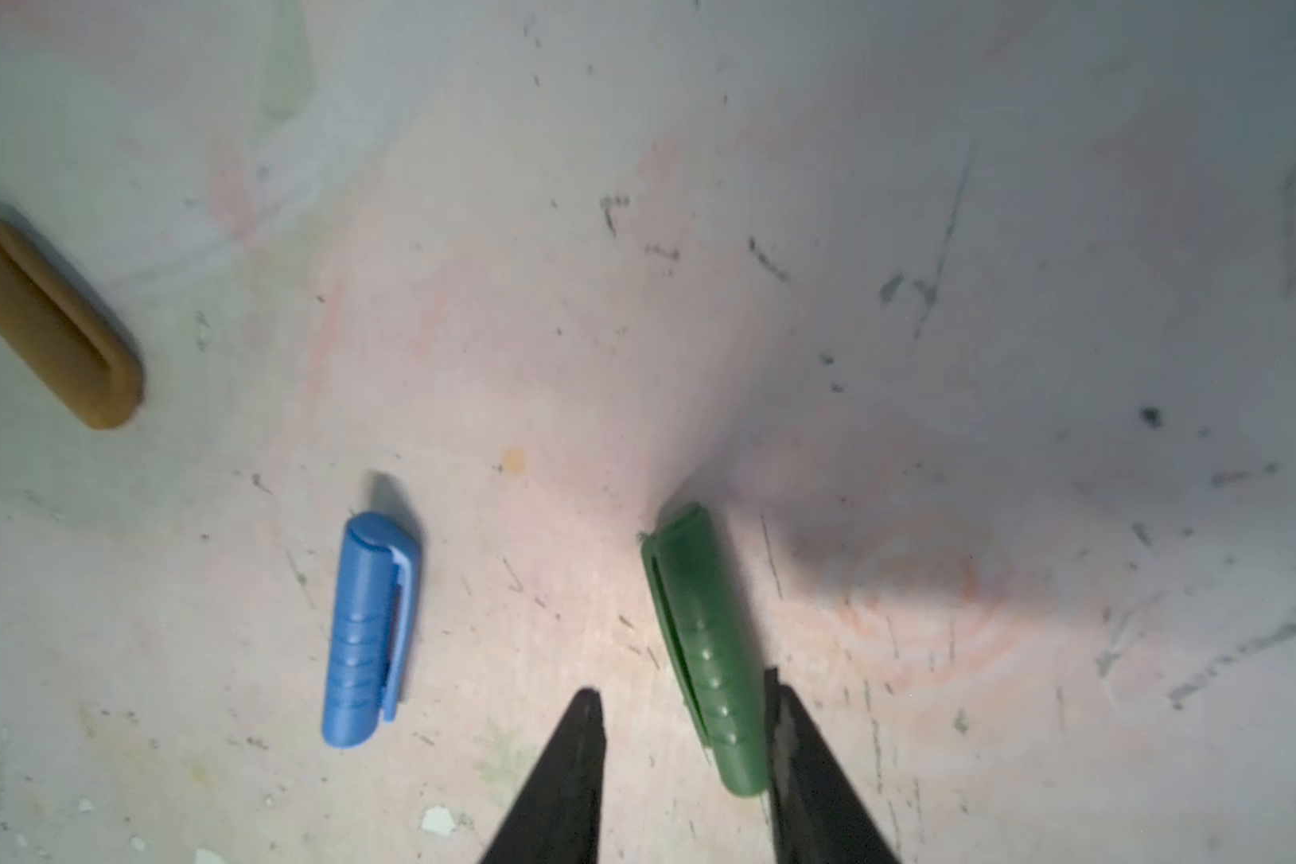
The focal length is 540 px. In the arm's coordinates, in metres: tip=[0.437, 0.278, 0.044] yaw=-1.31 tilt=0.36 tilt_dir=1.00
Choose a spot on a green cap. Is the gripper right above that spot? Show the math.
Green cap: at (706, 654)
Where the gripper would land: (690, 658)
Offset right in the picture: about 0.003 m
Offset up in the picture: about 0.001 m
Picture right, in the arm's axes = (cos(yaw), sin(yaw)) = (cos(-1.31), sin(-1.31)) = (0.258, -0.966)
Picture up, in the arm's axes = (-sin(yaw), cos(yaw)) = (0.966, 0.258)
Move = offset right * picture right + offset up * picture up = 0.003 * (0.258, -0.966) + 0.001 * (0.966, 0.258) = (0.002, -0.003) m
Goal = tip + move = (0.437, 0.278) + (0.002, -0.003) = (0.439, 0.275) m
Distance to move = sqrt(0.002^2 + (-0.003)^2) = 0.004 m
Lined up (within 0.02 m)? 0.004 < 0.02, so yes
